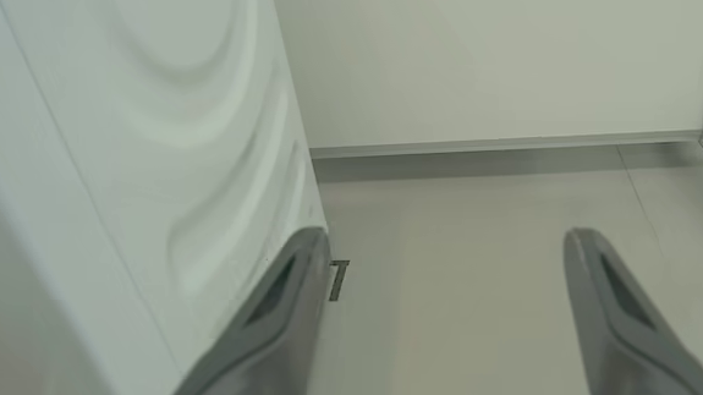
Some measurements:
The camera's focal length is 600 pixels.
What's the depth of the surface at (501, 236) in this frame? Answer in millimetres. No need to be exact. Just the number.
868
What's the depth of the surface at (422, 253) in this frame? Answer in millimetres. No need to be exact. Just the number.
863
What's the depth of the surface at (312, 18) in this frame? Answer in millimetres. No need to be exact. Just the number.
886
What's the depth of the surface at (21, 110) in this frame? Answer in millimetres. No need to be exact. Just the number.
288
